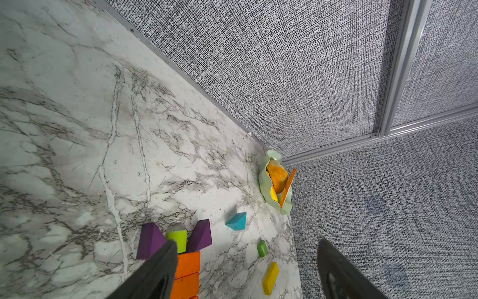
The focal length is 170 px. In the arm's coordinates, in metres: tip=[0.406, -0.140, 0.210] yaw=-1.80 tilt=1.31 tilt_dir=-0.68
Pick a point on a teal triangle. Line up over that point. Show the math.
Teal triangle: pixel (236, 223)
Going straight down, the gripper lands at: (89, 258)
Error right in the image ≈ 0.240 m
Error up in the image ≈ 0.073 m
Image right, in the arm's axes = (cos(yaw), sin(yaw)) = (cos(-1.80), sin(-1.80)) = (-0.227, -0.974)
Image up, in the arm's axes = (-sin(yaw), cos(yaw)) = (0.974, -0.227)
Move = error right × image right + error up × image up = 0.240 × (-0.227, -0.974) + 0.073 × (0.974, -0.227) = (0.017, -0.250) m
Target = tip + move = (0.406, -0.140) + (0.017, -0.250) = (0.423, -0.390) m
Distance to move = √(0.017² + (-0.250)²) = 0.251 m
Lined up before the move (within 0.02 m)? 0.251 ≥ 0.02, so no
